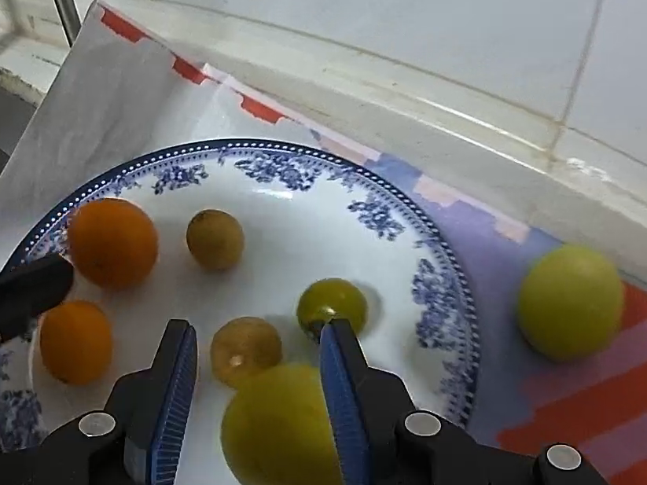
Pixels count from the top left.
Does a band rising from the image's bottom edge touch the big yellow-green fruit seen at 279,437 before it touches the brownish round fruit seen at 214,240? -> yes
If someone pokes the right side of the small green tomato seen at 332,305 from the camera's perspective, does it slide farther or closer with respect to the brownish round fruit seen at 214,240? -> closer
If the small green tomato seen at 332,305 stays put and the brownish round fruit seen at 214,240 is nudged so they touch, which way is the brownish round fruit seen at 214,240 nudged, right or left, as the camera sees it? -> right
